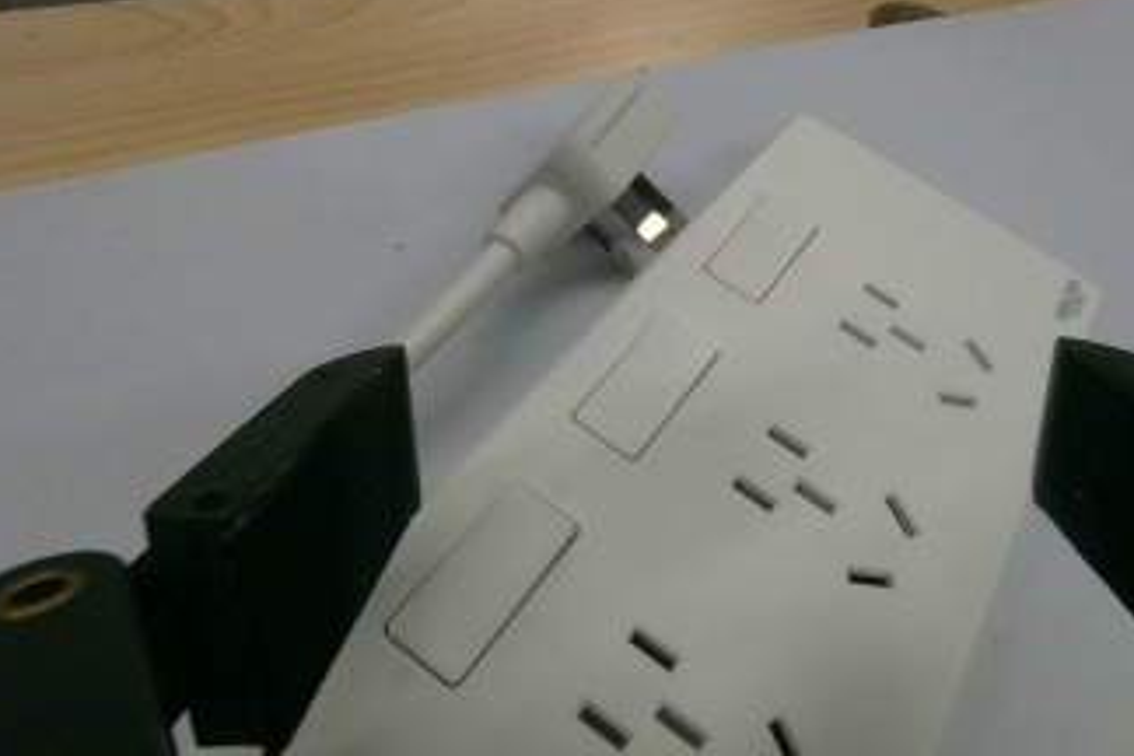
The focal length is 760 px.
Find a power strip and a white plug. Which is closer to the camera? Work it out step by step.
Power strip: at (691, 575), depth ≈ 11.9 cm
White plug: at (572, 187), depth ≈ 15.7 cm
Compare the depths: 11.9 < 15.7
Answer: power strip
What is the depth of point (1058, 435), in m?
0.094
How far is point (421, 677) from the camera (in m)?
0.104
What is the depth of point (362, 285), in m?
0.168
